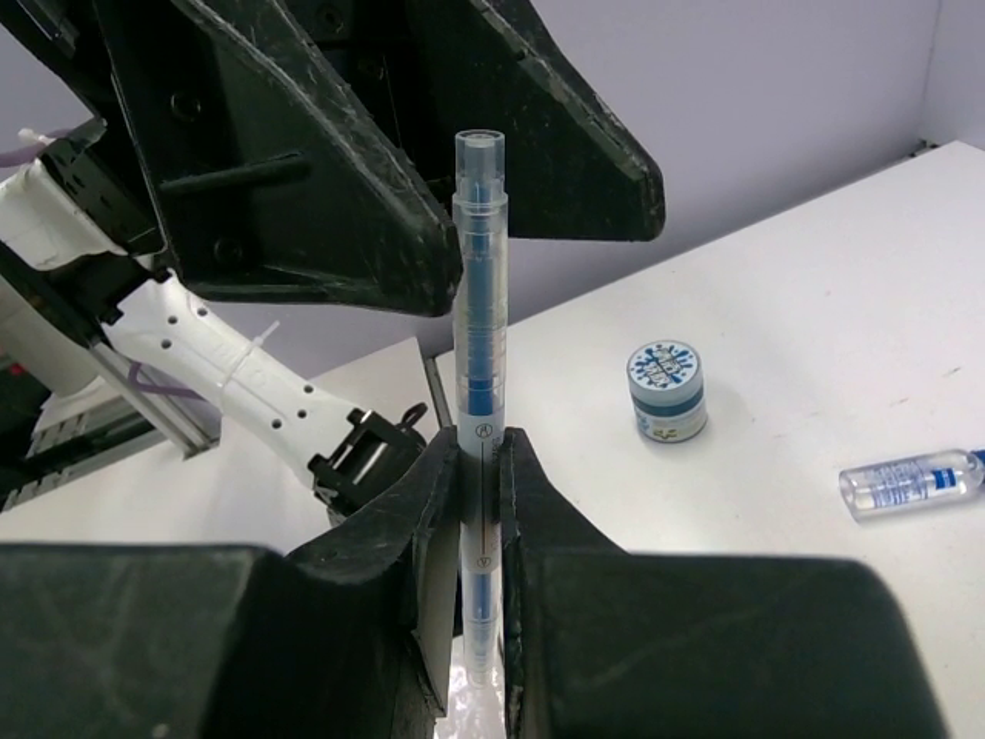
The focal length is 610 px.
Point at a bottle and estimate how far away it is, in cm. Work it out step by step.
Pixel: (928, 481)
Edges: (909, 457), (919, 509)
Apparent size = √((919 − 909)² + (509 − 457)²) = 53 px
Actual size ≈ 3.8 cm
Distance from the camera = focal length × actual size ÷ apparent size = 610 × 3.8 ÷ 53 = 43.7 cm
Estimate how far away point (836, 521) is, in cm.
45.3
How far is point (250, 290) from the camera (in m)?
0.12
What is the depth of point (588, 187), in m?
0.11
